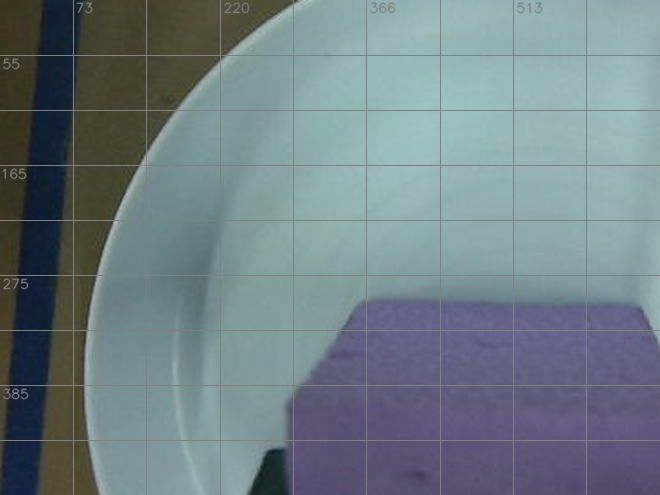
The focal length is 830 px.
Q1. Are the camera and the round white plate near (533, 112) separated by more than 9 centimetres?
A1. yes

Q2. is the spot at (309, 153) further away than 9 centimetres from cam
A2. yes

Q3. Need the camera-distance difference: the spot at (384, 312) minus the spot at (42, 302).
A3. Around -3 centimetres, I think.

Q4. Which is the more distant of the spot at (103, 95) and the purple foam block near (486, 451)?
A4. My answer is the spot at (103, 95).

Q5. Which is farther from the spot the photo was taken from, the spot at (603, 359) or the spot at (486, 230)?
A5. My answer is the spot at (486, 230).

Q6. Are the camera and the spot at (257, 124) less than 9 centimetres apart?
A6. no

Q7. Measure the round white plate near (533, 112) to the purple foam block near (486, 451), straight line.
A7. Close to 8 centimetres.

